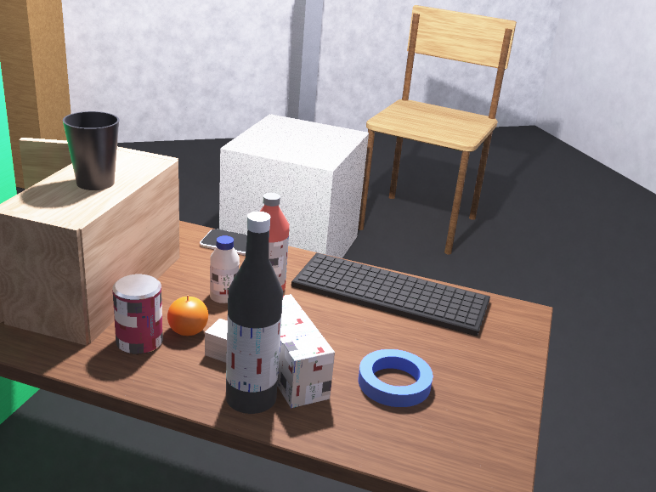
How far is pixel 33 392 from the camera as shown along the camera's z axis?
1.970 metres

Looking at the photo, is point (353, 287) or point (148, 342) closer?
point (148, 342)

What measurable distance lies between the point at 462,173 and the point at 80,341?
1.852 meters

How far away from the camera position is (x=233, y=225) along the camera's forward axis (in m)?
2.600

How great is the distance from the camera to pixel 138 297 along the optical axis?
3.658 ft

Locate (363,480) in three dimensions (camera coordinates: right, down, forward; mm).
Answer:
(48, 316, 985)

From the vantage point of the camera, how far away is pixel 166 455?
181.4 centimetres

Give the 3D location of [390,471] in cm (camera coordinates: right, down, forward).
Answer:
(8.4, 30.4, 98.6)

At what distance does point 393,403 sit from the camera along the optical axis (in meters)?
1.102

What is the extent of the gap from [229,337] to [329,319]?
1.017 ft

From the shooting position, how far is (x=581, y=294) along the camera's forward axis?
106.38 inches

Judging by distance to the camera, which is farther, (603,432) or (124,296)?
(603,432)

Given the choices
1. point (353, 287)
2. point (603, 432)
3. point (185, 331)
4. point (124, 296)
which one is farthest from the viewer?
point (603, 432)

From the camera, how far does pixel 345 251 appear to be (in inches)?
110.86

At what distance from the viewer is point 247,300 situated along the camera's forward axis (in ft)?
3.209

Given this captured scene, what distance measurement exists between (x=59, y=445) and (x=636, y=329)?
188.3cm

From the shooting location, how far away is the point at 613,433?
6.646 ft

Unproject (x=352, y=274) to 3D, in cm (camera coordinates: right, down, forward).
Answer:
(4.7, 5.4, 141.8)

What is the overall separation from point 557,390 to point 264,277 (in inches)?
58.12

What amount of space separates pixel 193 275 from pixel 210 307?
0.115 meters

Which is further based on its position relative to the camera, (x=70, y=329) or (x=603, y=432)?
(x=603, y=432)

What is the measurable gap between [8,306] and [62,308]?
10.5 centimetres

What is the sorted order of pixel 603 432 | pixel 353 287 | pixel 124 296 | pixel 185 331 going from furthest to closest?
1. pixel 603 432
2. pixel 353 287
3. pixel 185 331
4. pixel 124 296
